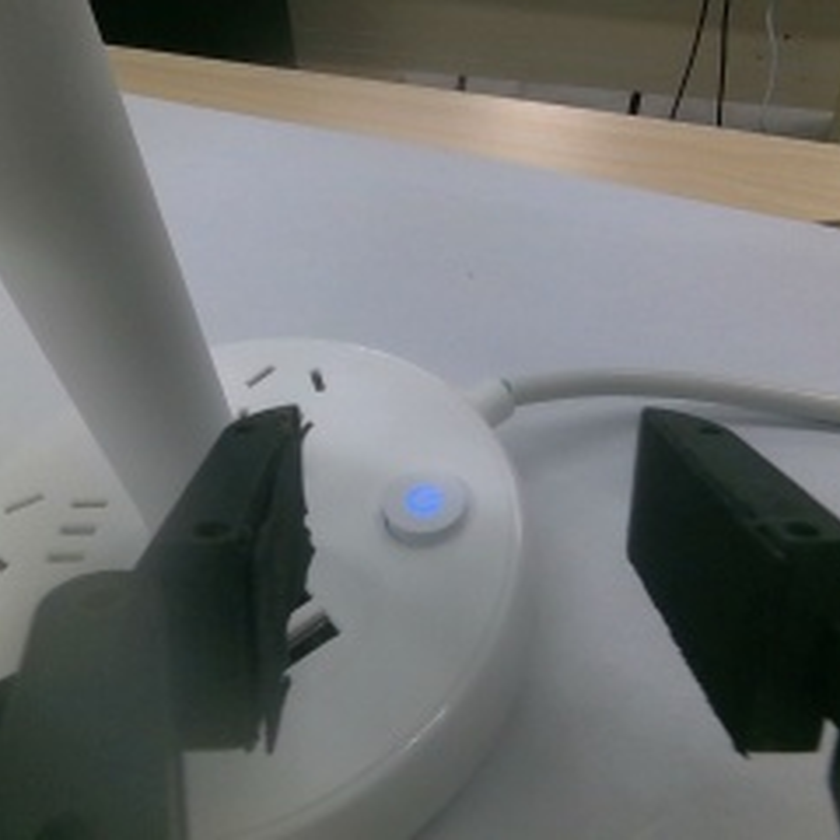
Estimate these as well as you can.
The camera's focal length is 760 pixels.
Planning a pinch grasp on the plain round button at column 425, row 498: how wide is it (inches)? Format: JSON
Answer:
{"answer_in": 0.6}
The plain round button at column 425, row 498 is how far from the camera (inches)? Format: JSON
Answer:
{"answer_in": 5.4}
